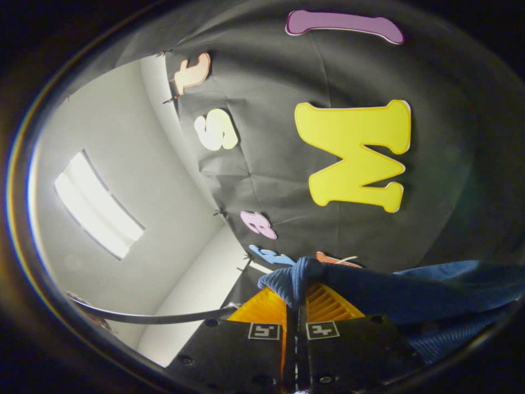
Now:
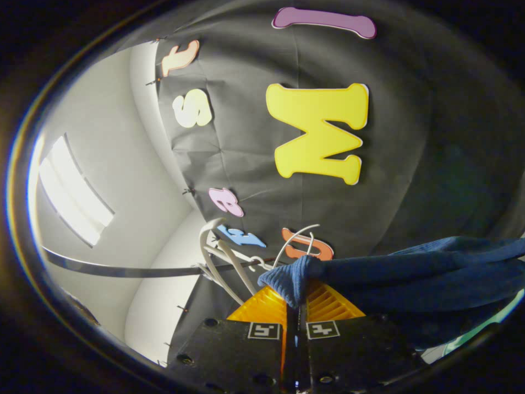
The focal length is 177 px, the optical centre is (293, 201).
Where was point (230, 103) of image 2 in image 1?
[255, 125]
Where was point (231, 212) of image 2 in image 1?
[264, 234]
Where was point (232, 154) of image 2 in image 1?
[263, 179]
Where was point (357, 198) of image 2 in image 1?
[397, 225]
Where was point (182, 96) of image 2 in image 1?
[203, 116]
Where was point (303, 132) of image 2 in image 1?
[339, 158]
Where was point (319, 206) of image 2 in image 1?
[356, 233]
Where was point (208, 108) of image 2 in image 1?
[233, 130]
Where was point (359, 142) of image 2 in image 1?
[401, 168]
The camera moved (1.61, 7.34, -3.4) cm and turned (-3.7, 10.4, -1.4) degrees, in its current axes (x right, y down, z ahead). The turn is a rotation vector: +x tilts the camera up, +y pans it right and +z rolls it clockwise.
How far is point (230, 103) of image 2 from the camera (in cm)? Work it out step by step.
In image 1: (255, 125)
Lens distortion: too large to triangulate
Depth ≈ 52.3 cm
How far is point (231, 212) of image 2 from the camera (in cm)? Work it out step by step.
In image 1: (264, 234)
Lens distortion: too large to triangulate
Depth ≈ 90.7 cm
